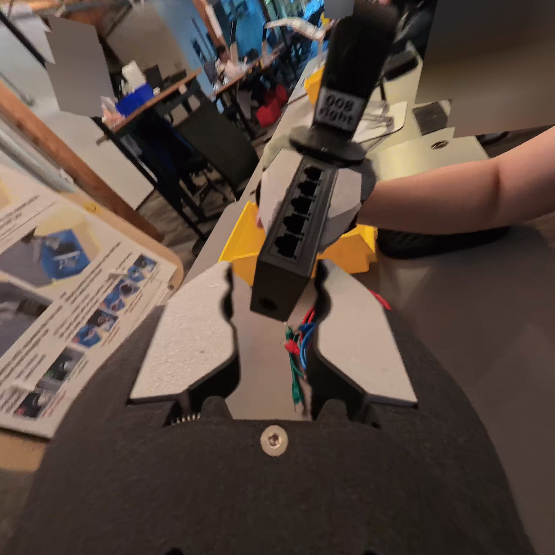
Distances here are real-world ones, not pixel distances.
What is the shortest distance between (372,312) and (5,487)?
101.20 inches

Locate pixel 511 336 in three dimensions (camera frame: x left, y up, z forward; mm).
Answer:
(-273, -69, 272)

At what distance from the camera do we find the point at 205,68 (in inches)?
156.10

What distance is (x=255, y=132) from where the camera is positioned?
4352 mm

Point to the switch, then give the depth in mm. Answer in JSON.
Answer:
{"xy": [292, 240], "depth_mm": 114}

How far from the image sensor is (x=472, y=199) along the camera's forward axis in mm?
311

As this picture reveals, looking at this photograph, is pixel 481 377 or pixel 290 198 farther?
pixel 481 377

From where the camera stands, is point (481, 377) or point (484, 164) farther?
point (484, 164)

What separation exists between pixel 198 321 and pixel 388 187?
12.58 inches

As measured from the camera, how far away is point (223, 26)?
178.22 inches

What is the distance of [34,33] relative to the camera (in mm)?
3652

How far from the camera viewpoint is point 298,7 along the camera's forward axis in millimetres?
4866

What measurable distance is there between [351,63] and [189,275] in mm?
638

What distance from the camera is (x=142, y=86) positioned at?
1.89 metres

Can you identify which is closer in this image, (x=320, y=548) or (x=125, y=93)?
(x=320, y=548)

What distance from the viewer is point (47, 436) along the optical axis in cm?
27.3

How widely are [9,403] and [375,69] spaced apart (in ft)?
1.62

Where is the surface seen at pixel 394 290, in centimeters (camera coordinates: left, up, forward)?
(-18.9, -2.1, 37.7)
